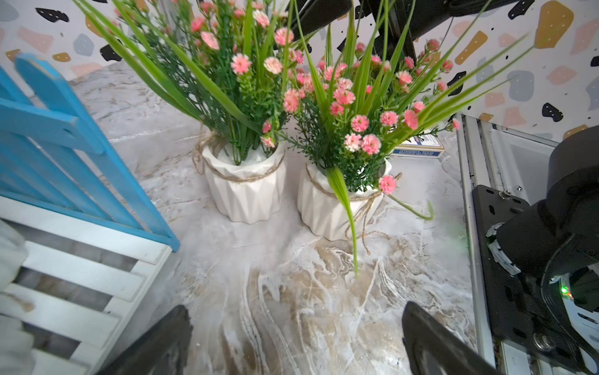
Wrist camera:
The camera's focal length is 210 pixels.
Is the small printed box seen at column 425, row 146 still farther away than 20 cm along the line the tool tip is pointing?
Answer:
Yep.
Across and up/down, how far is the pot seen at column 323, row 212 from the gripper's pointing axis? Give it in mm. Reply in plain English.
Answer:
The alignment correction needed for the pot seen at column 323, row 212 in the end effector's frame is 27 mm right and 24 mm down.
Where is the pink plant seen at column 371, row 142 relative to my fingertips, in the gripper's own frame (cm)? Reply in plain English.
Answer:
In the end effector's frame, the offset from the fingertips to the pink plant seen at column 371, row 142 is 4.3 cm right, 5.8 cm up and 5.8 cm forward.
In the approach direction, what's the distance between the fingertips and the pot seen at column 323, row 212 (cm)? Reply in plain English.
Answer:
Measured along the approach axis, the fingertips are short of the pot seen at column 323, row 212 by 12.0 cm.
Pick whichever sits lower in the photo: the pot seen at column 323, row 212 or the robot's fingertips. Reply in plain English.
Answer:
In the photo, the robot's fingertips appear lower than the pot seen at column 323, row 212.
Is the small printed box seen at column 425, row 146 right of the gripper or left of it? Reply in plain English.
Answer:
To center on the small printed box seen at column 425, row 146, the arm must translate right.
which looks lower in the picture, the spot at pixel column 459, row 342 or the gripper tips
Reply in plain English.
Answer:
In the picture, the spot at pixel column 459, row 342 appears lower than the gripper tips.
